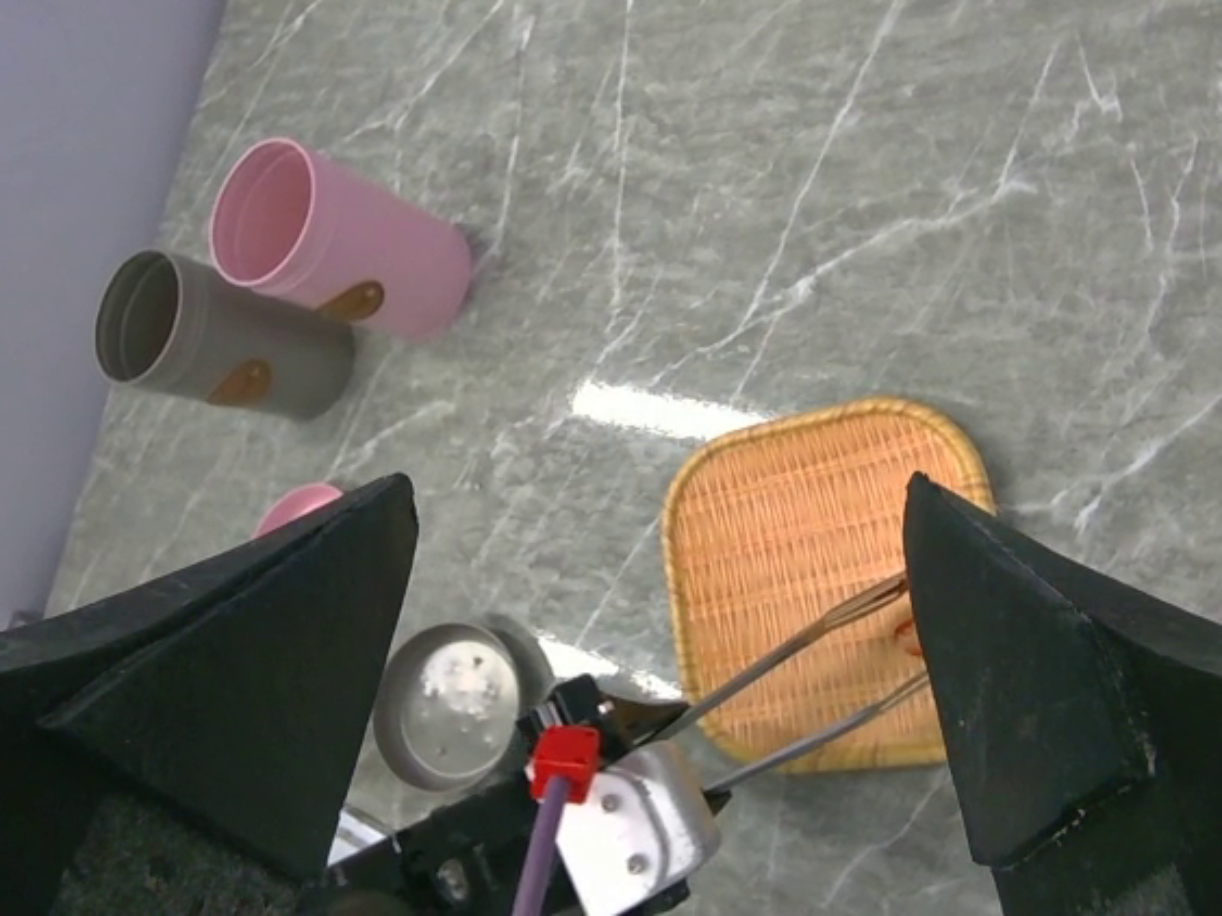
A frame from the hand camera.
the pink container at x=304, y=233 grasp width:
9.7 centimeters
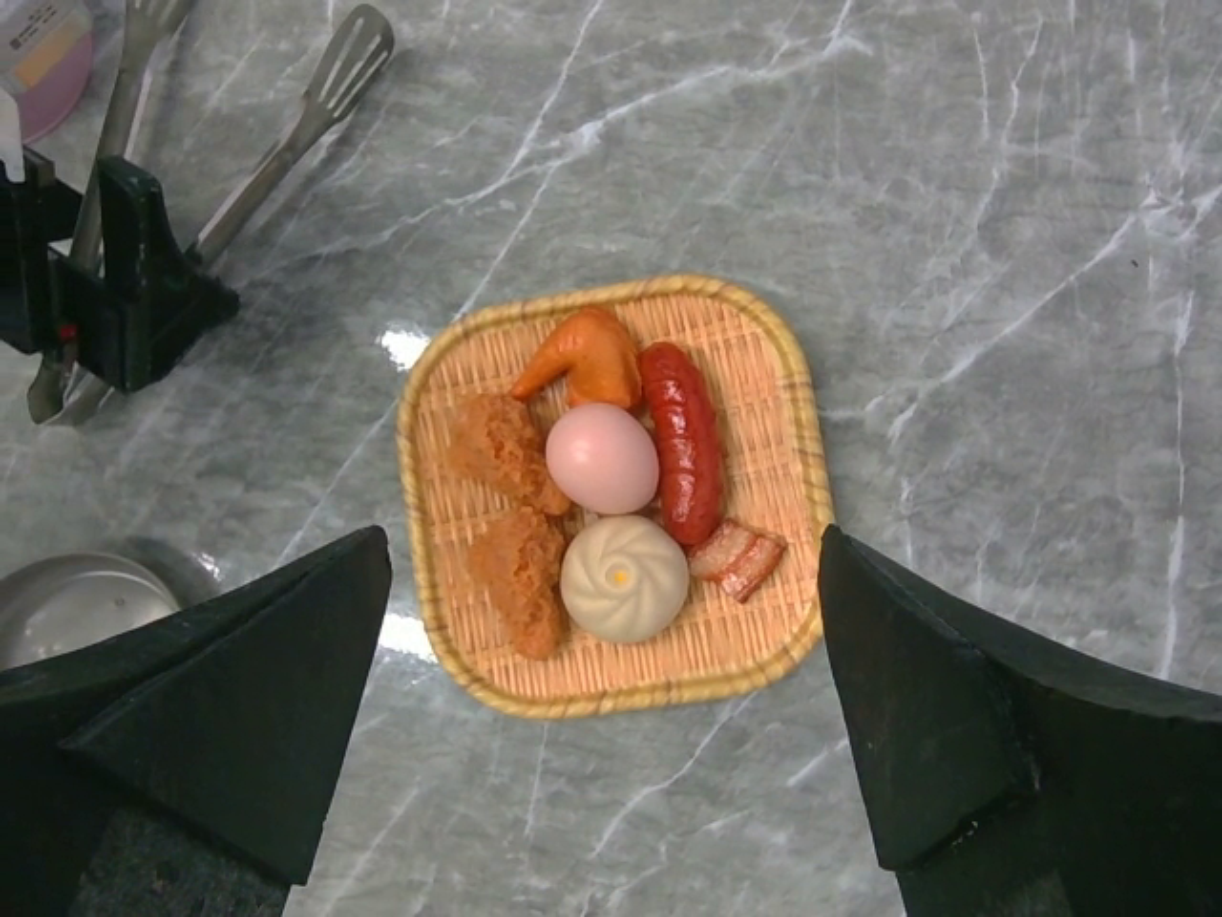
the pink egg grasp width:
5.0 centimeters
